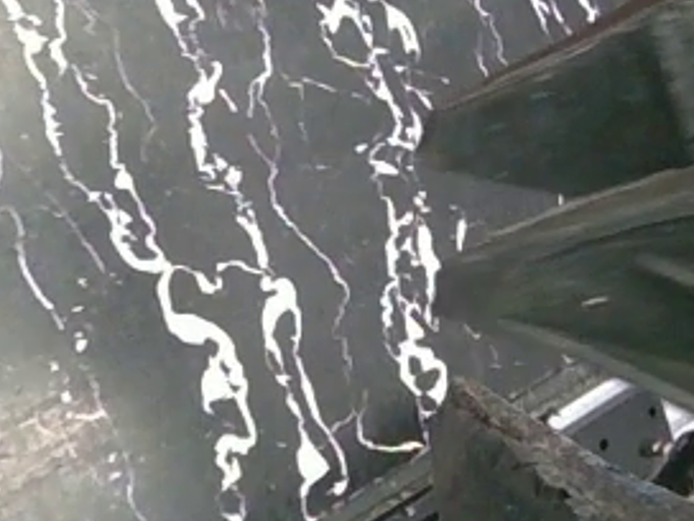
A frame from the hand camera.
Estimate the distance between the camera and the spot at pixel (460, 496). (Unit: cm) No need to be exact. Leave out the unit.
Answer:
14
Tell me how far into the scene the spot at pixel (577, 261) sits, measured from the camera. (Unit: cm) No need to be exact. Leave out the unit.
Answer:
20
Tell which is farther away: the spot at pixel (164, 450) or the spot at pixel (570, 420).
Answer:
spot at pixel (570, 420)
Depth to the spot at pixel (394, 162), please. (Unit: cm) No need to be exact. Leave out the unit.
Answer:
54
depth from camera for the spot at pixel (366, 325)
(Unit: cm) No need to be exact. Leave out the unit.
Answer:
53
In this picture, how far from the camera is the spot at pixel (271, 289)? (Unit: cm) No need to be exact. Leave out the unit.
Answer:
50
